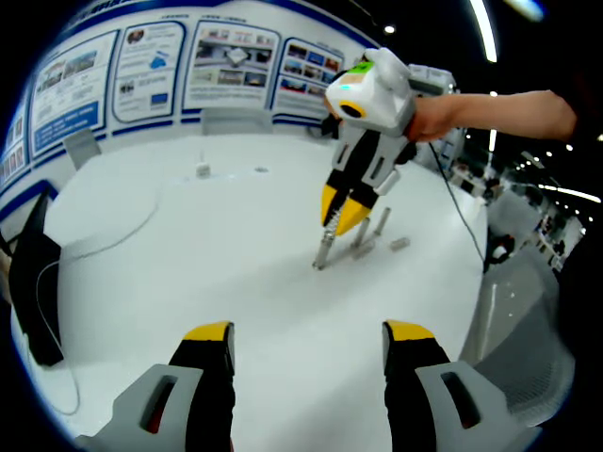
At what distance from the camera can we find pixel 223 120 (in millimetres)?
877

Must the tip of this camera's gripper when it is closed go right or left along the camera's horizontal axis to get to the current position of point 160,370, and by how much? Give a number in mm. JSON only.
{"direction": "left", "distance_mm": 54}

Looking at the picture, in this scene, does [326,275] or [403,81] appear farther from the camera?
[326,275]

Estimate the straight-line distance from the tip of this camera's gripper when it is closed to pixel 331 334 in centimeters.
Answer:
9.6

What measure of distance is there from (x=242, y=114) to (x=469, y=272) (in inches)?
46.51

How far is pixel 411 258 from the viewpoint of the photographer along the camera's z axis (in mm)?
333

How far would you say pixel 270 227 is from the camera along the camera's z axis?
32.5cm

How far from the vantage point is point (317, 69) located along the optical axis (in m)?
1.934

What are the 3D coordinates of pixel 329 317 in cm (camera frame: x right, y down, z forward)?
(2.7, 9.8, 20.9)

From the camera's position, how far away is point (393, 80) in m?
0.115

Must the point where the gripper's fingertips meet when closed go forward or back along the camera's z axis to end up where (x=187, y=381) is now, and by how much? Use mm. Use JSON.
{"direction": "back", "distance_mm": 72}

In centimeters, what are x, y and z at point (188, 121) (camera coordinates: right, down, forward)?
(-116.7, -110.2, 154.0)

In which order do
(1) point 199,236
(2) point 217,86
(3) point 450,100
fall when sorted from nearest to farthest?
(3) point 450,100 < (1) point 199,236 < (2) point 217,86

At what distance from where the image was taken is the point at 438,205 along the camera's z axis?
0.663m

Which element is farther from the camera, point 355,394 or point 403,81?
point 355,394

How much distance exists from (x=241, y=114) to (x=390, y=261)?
40.92 inches

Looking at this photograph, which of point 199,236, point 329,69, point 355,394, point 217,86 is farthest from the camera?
point 329,69

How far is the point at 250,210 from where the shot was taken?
35.5 cm

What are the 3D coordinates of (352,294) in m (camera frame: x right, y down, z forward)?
(0.061, 0.082, 0.244)

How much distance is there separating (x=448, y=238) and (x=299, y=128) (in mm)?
2424

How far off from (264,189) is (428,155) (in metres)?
2.499

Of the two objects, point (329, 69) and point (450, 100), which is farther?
point (329, 69)

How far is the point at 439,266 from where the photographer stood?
0.330 m

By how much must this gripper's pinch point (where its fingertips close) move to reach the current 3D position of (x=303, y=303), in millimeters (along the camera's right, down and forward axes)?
(-5, 25, 104)

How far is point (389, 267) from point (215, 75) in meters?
2.195

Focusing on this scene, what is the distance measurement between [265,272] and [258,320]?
2.73 inches

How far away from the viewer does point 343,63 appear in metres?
2.035
